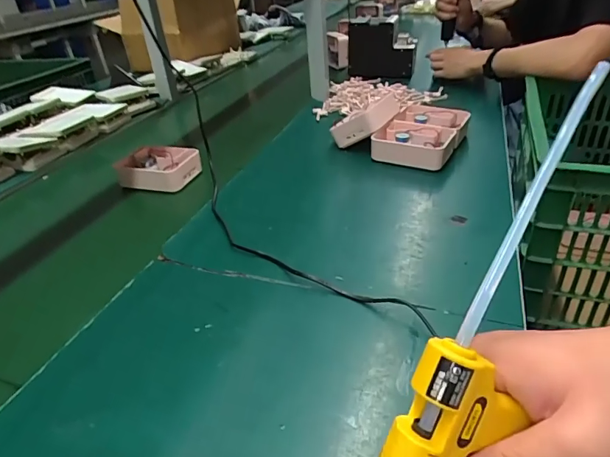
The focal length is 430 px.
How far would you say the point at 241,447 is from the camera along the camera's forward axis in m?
0.337

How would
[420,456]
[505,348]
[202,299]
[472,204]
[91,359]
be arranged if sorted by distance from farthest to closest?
[472,204]
[202,299]
[91,359]
[505,348]
[420,456]

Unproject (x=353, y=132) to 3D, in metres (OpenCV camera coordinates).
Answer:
(0.089, -0.174, 0.775)

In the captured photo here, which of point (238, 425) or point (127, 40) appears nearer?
point (238, 425)

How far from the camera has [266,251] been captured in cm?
55.4

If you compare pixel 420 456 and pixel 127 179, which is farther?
pixel 127 179

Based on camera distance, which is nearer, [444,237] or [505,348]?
[505,348]

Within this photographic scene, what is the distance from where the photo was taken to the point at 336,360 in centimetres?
40.9

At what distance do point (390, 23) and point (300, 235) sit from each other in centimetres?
80.9

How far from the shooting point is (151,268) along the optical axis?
1.797ft

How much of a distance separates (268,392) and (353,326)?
0.373 ft

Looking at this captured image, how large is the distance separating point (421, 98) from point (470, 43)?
1.055ft

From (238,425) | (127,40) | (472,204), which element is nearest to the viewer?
(238,425)

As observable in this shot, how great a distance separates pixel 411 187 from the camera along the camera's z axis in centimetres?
68.6

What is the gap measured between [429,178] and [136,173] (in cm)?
49.9

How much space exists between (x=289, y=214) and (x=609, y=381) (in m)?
0.441

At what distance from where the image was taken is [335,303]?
472 millimetres

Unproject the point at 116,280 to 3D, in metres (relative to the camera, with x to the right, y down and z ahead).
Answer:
(-0.370, 0.102, 0.839)

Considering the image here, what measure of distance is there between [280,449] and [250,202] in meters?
0.387

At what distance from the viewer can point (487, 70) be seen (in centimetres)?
97.6

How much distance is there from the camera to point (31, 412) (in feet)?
1.229

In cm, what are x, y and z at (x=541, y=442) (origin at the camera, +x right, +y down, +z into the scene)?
(11.7, 10.6, 21.3)

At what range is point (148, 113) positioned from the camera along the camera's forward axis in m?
1.116
